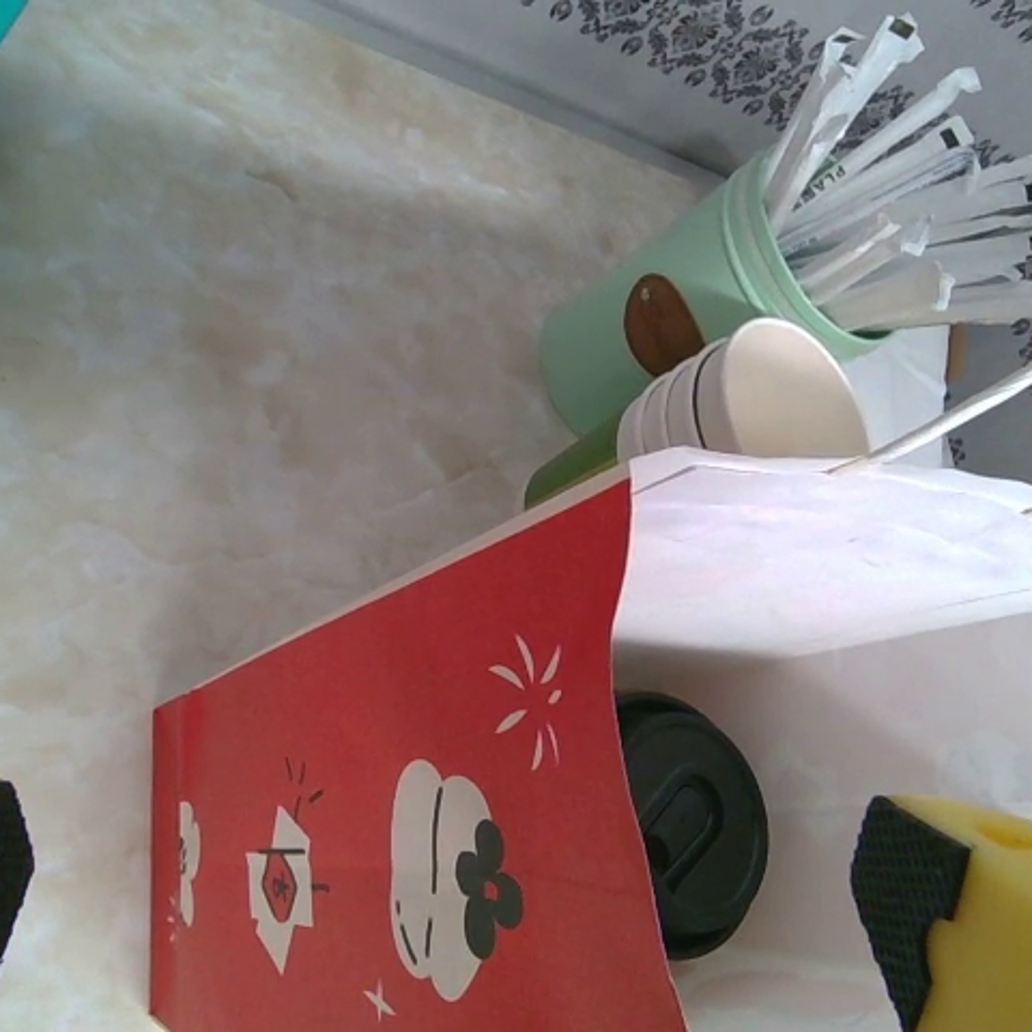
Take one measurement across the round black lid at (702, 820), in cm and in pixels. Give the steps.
True size ≈ 8.0 cm
Opposite edges: (675, 700), (728, 936)
Size in pixels = √((728 - 675)² + (936 - 700)²) = 242 px
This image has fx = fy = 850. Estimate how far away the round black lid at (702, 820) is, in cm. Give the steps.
Distance from the camera = focal length × true size / size in pixels = 850 × 8.0 / 242 = 28.1 cm
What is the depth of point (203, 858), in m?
0.25
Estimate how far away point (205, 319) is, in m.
0.39
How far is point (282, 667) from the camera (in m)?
0.21
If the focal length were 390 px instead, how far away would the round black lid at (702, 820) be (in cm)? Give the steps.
Distance from the camera = focal length × true size / size in pixels = 390 × 8.0 / 242 = 12.9 cm
